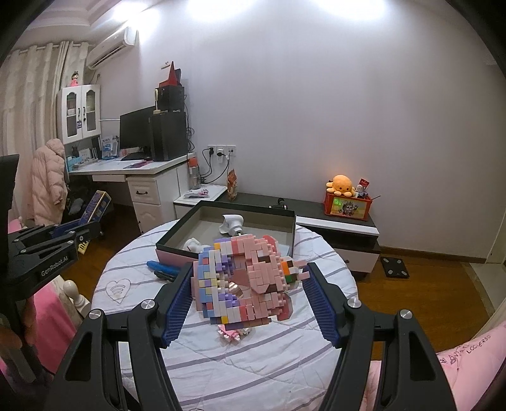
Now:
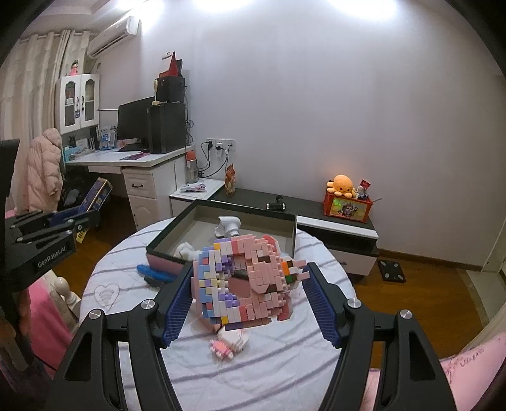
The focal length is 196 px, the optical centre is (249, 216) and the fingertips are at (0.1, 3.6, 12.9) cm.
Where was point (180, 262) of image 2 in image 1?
[188, 255]
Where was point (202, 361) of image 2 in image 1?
[210, 345]
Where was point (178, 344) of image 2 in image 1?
[187, 330]
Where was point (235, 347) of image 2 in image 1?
[241, 330]
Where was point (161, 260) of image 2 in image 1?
[170, 255]
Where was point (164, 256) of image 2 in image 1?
[174, 250]
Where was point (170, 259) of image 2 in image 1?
[179, 253]
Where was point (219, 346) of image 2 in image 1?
[225, 330]
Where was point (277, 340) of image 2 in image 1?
[281, 324]
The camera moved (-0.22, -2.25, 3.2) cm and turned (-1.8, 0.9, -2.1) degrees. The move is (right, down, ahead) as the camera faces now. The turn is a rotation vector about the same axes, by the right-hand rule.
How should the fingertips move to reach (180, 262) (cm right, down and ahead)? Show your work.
In image 1: (188, 255)
Lens distortion: too large to triangulate
Depth by eye ≈ 32.3 cm
Right of the camera ≈ -12.2 cm
Down from the camera ≈ 8.1 cm
From the fingertips = (right, down, depth) − fingertips = (-12.2, 8.1, 32.3) − (0.1, 3.6, 12.9) = (-12.3, 4.5, 19.4) cm
Is that point where the fingertips would close? no
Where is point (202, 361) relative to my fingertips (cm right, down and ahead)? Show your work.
In image 1: (210, 345)
Lens distortion: too large to triangulate
Depth by eye ≈ 21.2 cm
Right of the camera ≈ -6.5 cm
Down from the camera ≈ 20.3 cm
From the fingertips = (right, down, depth) − fingertips = (-6.5, 20.3, 21.2) − (0.1, 3.6, 12.9) = (-6.6, 16.7, 8.3) cm
Is that point where the fingertips would close? no
